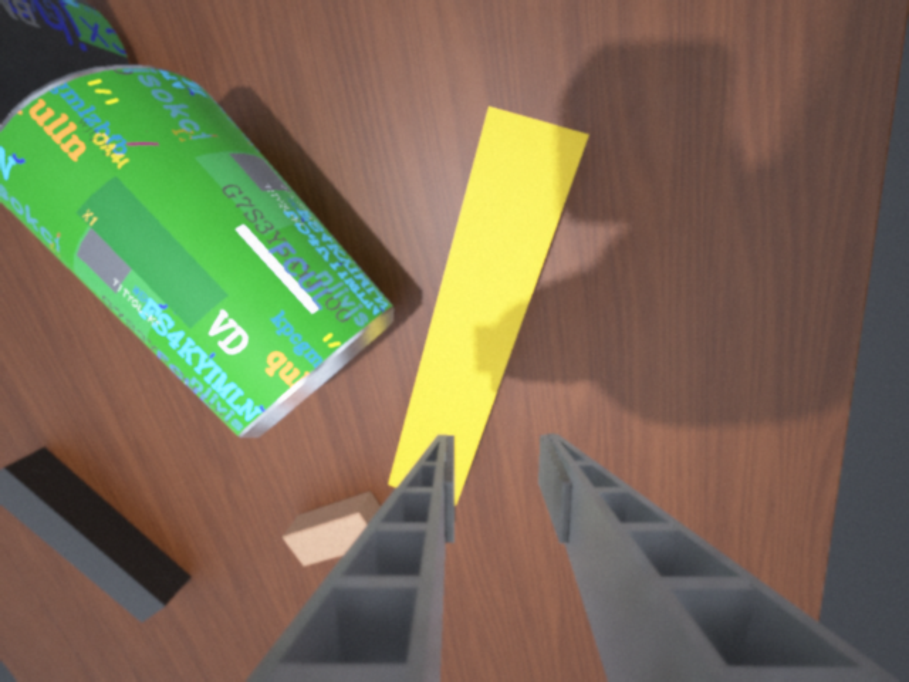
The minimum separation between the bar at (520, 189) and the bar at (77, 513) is 197 millimetres.
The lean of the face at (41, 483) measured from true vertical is 0°.
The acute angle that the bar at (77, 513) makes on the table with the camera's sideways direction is 49°.
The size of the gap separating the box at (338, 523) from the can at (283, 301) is 71 millimetres.
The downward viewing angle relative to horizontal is 68°.
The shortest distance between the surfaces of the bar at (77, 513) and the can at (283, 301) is 192 millimetres.
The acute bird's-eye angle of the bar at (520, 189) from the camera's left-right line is 74°.
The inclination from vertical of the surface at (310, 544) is 90°.
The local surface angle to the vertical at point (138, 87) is 29°.
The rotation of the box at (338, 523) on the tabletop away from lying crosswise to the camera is 27°.
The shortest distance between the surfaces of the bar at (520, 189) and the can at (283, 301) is 15 millimetres.
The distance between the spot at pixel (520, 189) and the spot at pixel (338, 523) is 187 millimetres.
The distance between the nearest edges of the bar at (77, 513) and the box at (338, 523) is 114 millimetres.
